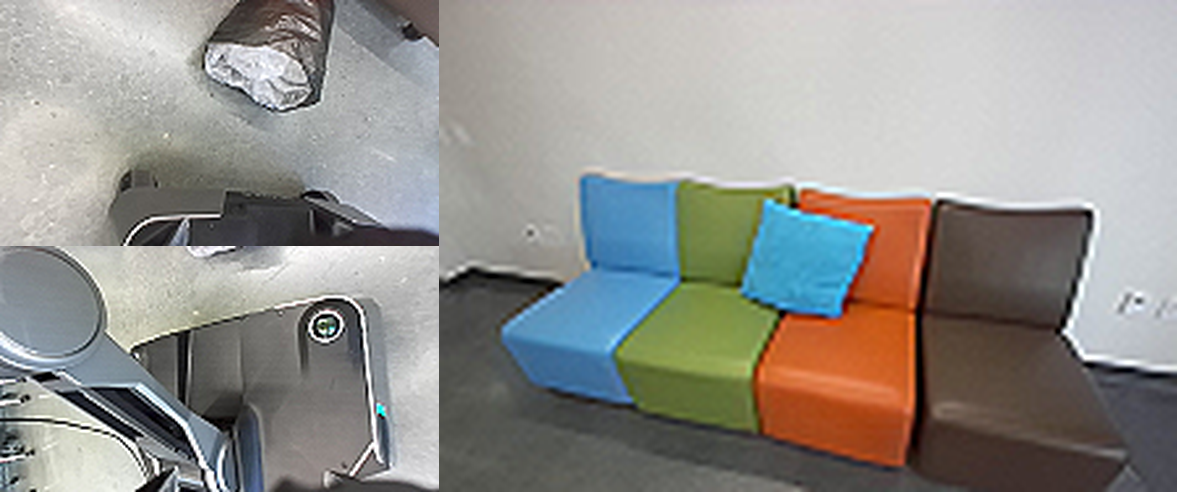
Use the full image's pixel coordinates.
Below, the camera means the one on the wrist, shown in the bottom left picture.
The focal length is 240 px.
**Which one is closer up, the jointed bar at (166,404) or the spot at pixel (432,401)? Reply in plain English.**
Going with the jointed bar at (166,404).

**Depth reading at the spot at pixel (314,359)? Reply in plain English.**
It's 40.8 cm away.

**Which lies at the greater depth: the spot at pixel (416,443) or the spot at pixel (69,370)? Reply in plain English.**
It would be the spot at pixel (416,443).

